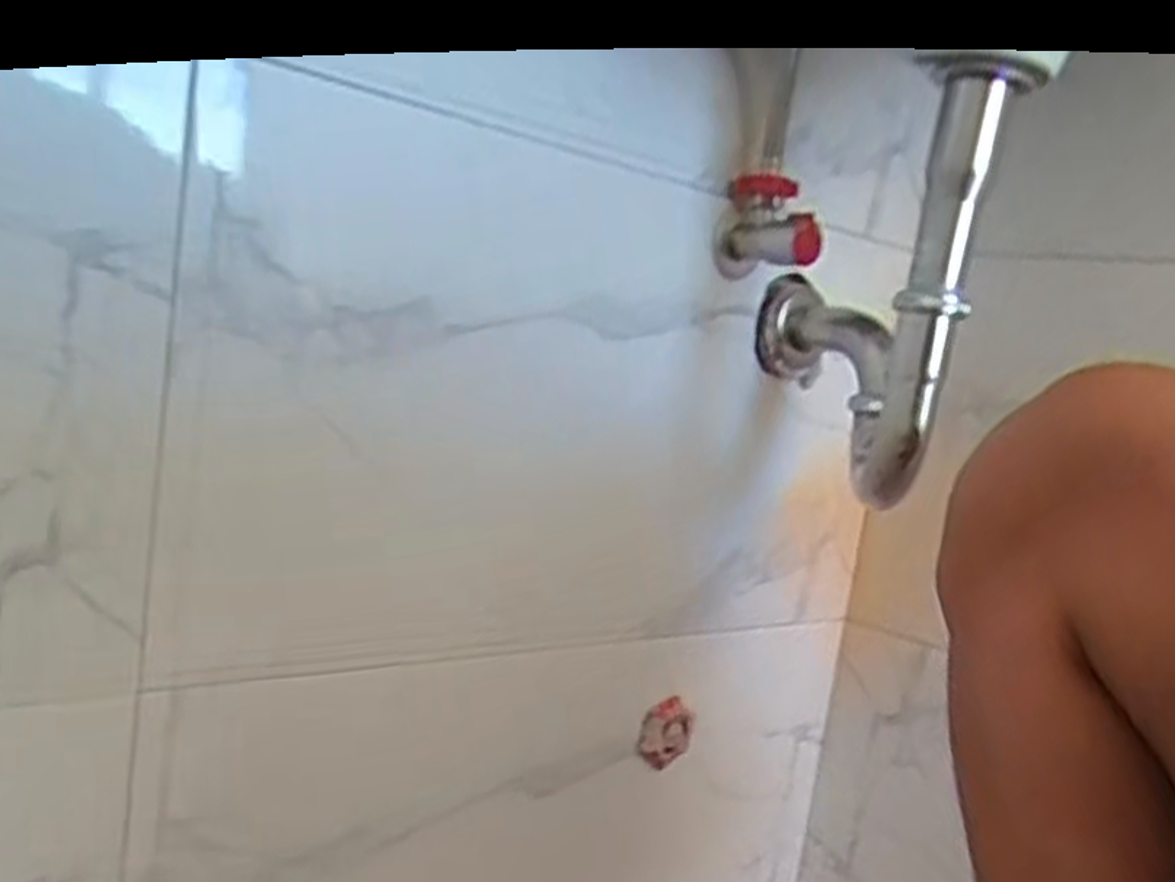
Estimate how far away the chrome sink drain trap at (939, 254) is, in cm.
72.7
